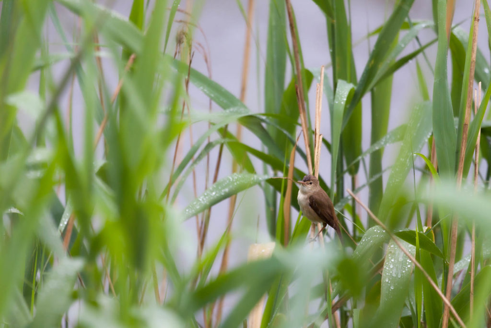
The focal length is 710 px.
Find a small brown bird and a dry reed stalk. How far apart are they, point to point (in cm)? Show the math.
Small brown bird: pixel (316, 204), depth ~ 127.5 cm
Dry reed stalk: pixel (475, 190), depth ~ 100.1 cm
Offset across the image ~ 19.9 cm
Depth offset = 127.5 - 100.1 = 27.4 cm
Total distance = sqrt(offset across the image**2 + depth offset**2) = sqrt(19.9**2 + 27.4**2) = 33.9 cm
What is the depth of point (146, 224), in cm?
70.2
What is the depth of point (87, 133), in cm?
70.6
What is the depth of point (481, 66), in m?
1.256
